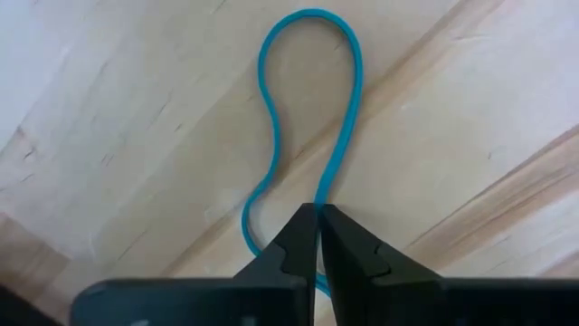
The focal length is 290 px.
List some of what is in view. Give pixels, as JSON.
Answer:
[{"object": "blue rubber band", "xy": [308, 100]}]

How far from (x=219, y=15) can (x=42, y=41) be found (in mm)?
53

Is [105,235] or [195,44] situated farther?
[105,235]

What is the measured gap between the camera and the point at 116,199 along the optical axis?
0.331ft

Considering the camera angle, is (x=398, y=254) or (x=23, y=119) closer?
(x=398, y=254)

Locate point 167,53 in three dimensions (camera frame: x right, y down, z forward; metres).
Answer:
(-0.034, -0.030, 0.079)

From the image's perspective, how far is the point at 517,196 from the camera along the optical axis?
3.19 inches

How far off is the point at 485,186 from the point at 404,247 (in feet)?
0.097

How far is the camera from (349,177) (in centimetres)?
8.6

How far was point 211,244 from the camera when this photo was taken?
0.337ft

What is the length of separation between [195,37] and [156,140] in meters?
0.033

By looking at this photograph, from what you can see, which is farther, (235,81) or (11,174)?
(11,174)

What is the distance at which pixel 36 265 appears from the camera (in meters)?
0.121

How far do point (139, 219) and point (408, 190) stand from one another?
0.090 meters

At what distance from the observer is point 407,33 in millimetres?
69

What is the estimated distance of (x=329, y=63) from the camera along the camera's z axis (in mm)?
74

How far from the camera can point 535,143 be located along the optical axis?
75 millimetres

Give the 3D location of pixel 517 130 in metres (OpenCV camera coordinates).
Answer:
(0.058, -0.009, 0.074)
